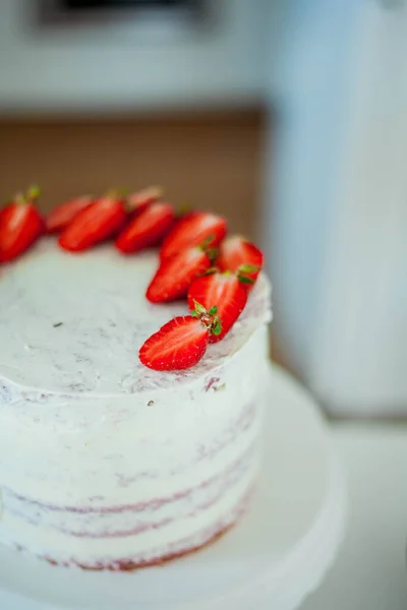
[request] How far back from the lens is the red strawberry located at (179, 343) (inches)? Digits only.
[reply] 18.2
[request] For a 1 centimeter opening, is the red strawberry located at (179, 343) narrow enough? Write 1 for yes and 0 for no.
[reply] 0
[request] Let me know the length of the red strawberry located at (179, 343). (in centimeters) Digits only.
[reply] 4.0
